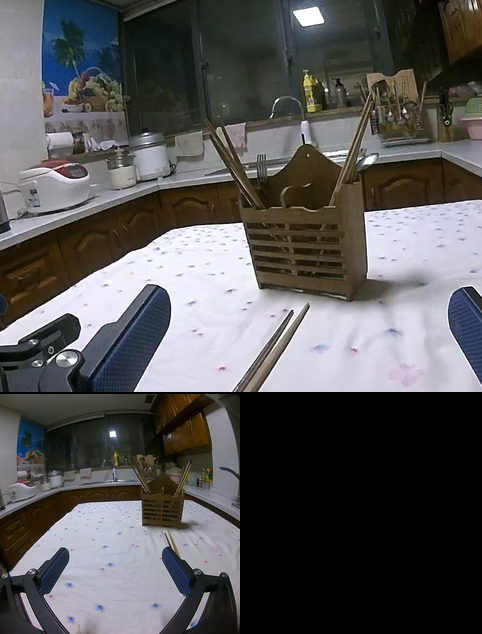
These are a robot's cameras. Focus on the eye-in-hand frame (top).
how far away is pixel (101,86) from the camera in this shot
Roughly 2269 millimeters
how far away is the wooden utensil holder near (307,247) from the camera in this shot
Roughly 386 millimeters
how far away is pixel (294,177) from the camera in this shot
Roughly 447 millimeters
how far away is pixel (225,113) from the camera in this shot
Roughly 2318 millimeters
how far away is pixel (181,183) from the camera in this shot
Roughly 1694 millimeters
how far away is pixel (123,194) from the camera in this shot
Roughly 1602 millimeters
